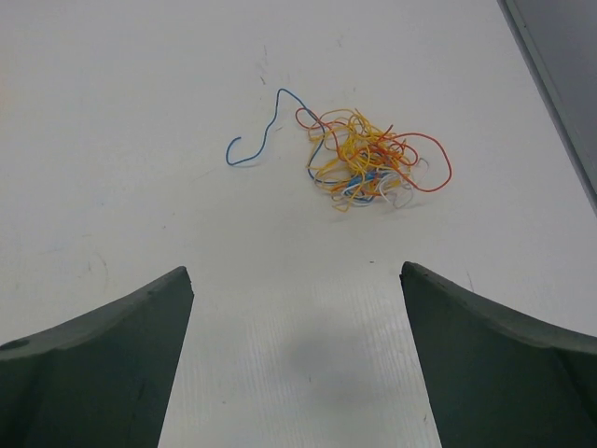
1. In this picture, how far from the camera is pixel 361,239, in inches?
13.9 in
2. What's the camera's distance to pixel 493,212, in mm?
353 mm
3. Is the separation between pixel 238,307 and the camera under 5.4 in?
No
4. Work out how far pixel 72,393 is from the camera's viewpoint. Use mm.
72 mm
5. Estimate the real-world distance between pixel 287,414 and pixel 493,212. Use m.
0.270 m
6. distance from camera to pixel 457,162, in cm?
37.0 cm
